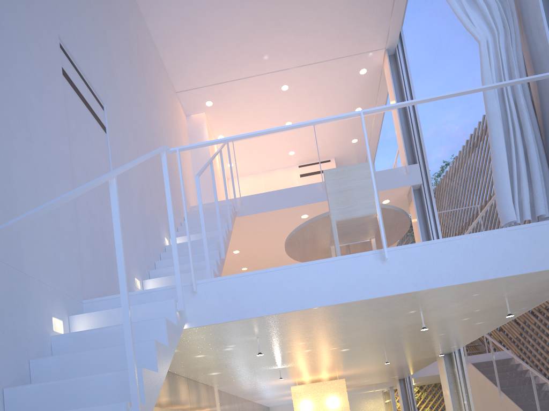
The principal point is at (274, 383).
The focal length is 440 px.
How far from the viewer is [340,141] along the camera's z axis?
4615 millimetres

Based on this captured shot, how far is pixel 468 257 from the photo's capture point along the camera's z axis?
4.81 feet

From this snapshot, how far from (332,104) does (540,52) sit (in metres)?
2.90

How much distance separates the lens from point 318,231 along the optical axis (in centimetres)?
204

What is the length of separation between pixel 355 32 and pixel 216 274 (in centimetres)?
254

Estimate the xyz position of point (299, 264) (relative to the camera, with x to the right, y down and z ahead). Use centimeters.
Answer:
(9, -41, 152)

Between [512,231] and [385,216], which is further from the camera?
[385,216]

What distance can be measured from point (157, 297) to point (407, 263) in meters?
0.87

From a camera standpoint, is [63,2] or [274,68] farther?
[274,68]

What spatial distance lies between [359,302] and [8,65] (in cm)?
132

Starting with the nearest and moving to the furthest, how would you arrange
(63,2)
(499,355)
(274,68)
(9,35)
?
(9,35), (63,2), (274,68), (499,355)

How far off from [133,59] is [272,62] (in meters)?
1.35

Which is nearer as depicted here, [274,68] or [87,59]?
[87,59]

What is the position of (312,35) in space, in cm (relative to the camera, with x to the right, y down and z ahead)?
(29, -262, 332)

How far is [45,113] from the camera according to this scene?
1.52m

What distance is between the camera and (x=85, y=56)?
1.94 m

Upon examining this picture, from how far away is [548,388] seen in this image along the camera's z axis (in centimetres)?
454

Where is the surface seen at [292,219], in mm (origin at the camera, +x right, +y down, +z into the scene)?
(150, -1365, 3691)

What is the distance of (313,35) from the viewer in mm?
3324

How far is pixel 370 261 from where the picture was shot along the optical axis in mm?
1499

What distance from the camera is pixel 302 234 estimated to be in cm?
204

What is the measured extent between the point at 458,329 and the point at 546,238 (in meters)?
0.92

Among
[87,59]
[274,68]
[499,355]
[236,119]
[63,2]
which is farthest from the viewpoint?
[499,355]
